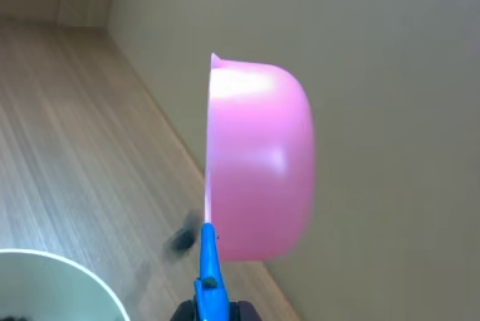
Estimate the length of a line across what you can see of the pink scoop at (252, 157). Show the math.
Real size: about 3.7 cm
Endpoints: (206, 157), (313, 157)
Size in the image = 313 - 206 = 107 px
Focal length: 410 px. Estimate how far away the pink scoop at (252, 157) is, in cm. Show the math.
Depth = focal length * real size / size in the image = 410 * 3.7 / 107 = 14.2 cm
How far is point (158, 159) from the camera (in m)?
0.623
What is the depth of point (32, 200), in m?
0.480
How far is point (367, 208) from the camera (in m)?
0.398
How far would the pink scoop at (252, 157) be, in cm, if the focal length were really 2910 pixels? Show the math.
Depth = focal length * real size / size in the image = 2910 * 3.7 / 107 = 100.6 cm
